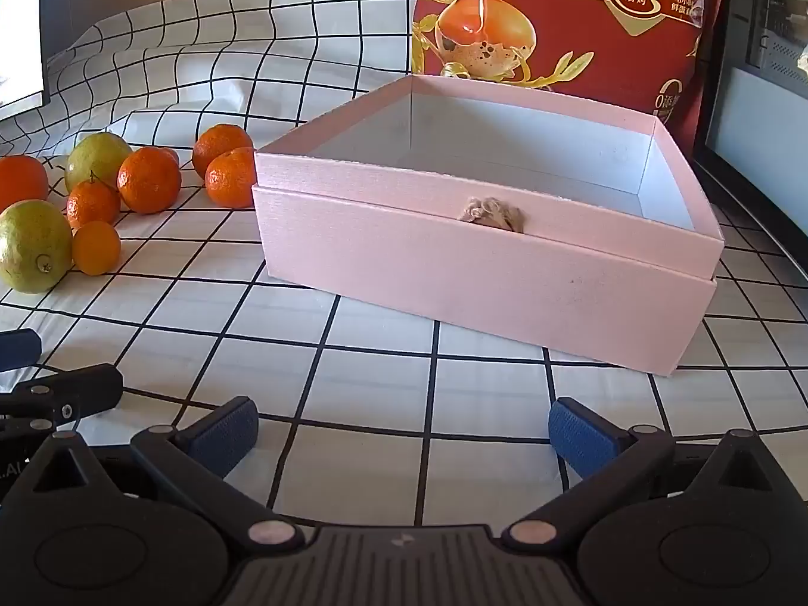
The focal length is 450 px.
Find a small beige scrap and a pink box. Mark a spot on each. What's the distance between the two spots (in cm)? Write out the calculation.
Small beige scrap: pixel (488, 211), depth ≈ 15.8 cm
Pink box: pixel (362, 195), depth ≈ 17.6 cm
Offset across the image ≈ 4.8 cm
Depth offset = 17.6 - 15.8 = 1.8 cm
Distance = √(offset across the image² + depth offset²) = √(4.8² + 1.8²) = 5.1 cm
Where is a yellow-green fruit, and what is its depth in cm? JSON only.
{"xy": [31, 241], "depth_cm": 18.6}
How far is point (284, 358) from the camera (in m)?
0.182
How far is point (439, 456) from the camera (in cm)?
14.5
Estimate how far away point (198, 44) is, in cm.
38.8
